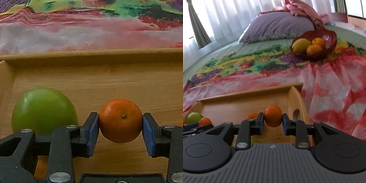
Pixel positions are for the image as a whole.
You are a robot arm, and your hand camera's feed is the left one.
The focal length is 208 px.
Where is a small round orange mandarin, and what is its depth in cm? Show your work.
Position in the image: (120, 120)
Edges: (120, 98), (120, 143)
Size in the image = 143 - 98 = 45 px
True size: about 3.2 cm
Depth = focal length * true size / size in the image = 208 * 3.2 / 45 = 14.8 cm
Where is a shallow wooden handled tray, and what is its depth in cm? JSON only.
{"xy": [111, 56], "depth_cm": 26.0}
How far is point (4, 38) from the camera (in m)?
0.297
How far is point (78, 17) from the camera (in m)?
0.366
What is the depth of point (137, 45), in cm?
31.8
